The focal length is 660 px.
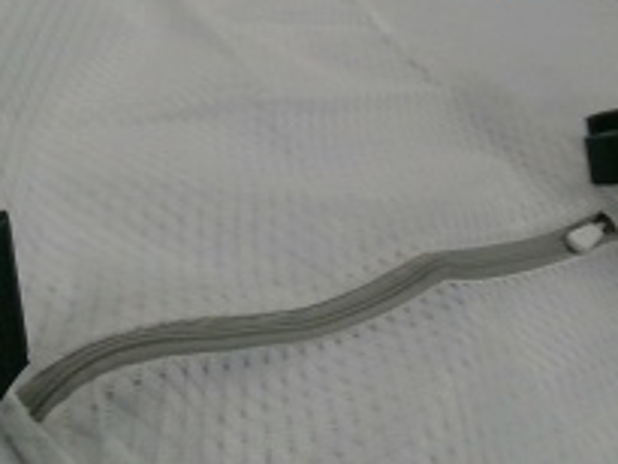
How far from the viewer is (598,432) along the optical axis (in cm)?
22.9

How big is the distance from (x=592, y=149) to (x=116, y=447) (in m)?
0.251

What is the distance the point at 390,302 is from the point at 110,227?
0.105 meters

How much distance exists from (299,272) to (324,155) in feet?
0.266

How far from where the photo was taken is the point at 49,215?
0.735 feet

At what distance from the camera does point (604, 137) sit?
0.313 m

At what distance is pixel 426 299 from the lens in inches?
9.96

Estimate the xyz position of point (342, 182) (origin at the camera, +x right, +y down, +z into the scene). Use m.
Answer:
(0.014, -0.022, 0.292)

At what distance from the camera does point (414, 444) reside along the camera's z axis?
0.661 ft

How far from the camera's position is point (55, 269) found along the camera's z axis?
0.682ft

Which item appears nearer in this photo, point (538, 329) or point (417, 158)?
point (538, 329)

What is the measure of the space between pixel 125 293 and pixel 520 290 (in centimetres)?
15.9

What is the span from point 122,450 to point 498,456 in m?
0.116

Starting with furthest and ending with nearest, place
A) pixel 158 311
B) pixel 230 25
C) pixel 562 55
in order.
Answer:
pixel 562 55
pixel 230 25
pixel 158 311

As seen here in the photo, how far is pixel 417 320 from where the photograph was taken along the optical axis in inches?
9.53

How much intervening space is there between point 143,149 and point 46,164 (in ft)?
0.131

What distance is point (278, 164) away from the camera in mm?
288

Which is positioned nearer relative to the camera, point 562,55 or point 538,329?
point 538,329

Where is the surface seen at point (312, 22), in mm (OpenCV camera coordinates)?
(1, -131, 409)

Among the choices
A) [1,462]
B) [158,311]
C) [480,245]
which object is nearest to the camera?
[1,462]

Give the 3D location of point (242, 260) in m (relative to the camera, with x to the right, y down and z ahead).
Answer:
(-0.024, 0.010, 0.237)

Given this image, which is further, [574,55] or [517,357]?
[574,55]

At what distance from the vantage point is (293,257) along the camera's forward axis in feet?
0.810
